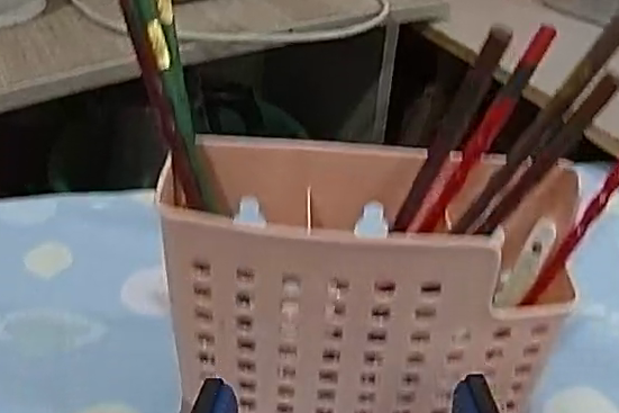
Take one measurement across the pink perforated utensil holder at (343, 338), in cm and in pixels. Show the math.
Real size: about 17.9 cm
Edge pixels: (169, 293), (571, 309)
Size in pixels = sqrt((571 - 169)^2 + (309 - 293)^2) = 402 px
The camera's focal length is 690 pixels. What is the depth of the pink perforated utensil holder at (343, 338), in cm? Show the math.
Depth = focal length * real size / size in pixels = 690 * 17.9 / 402 = 30.7 cm
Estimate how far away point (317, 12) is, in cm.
67.2
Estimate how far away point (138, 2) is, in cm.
27.7
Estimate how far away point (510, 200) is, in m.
0.27
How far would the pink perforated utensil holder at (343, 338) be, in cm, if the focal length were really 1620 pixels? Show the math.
Depth = focal length * real size / size in pixels = 1620 * 17.9 / 402 = 72.1 cm
